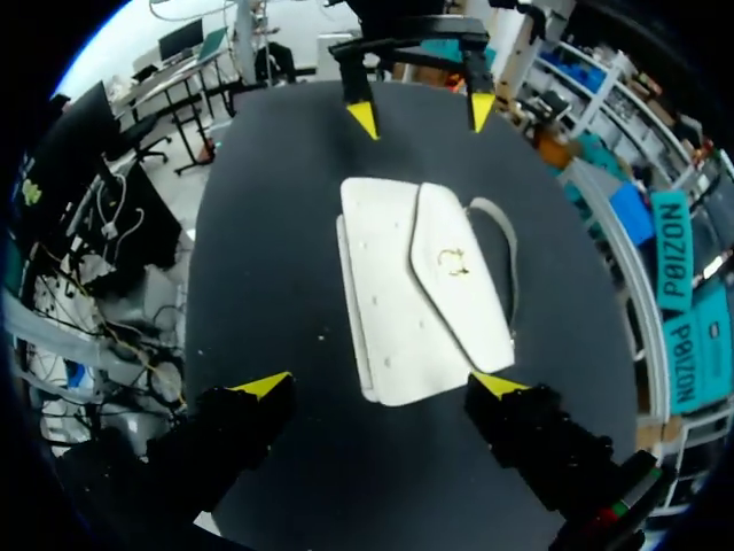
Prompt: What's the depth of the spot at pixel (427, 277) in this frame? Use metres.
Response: Looks like 0.189 m.

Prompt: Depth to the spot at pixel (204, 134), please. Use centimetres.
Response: About 112.5 cm from the camera.

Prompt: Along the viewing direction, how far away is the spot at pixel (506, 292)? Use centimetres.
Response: Roughly 26.3 cm from the viewpoint.

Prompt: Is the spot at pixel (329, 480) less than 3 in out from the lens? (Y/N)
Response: N.

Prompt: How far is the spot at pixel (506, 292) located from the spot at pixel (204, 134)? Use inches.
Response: They're about 76.4 in apart.

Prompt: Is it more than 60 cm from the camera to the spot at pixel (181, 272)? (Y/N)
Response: Y.

